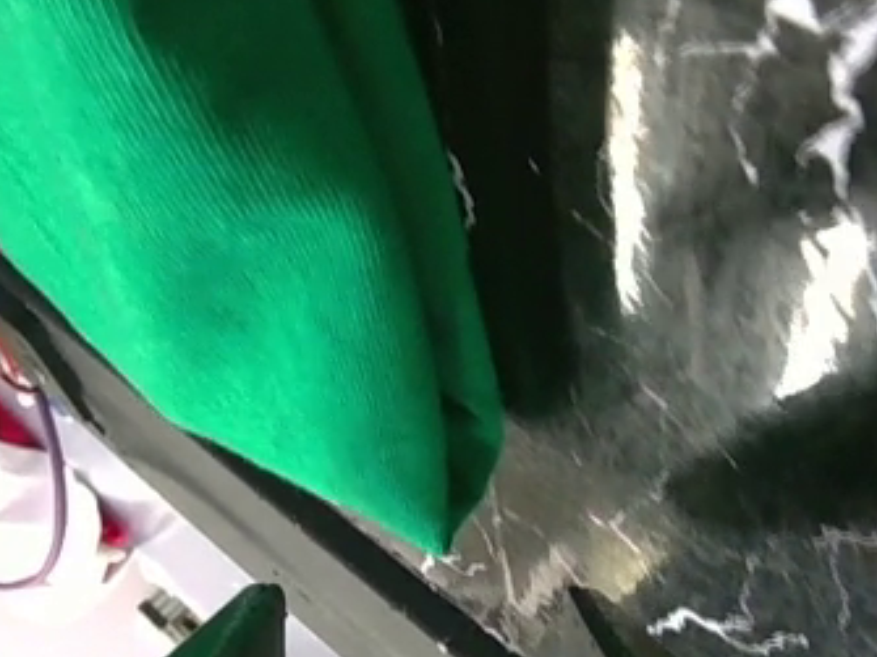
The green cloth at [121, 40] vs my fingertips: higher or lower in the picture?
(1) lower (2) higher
2
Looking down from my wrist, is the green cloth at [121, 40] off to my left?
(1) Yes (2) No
1
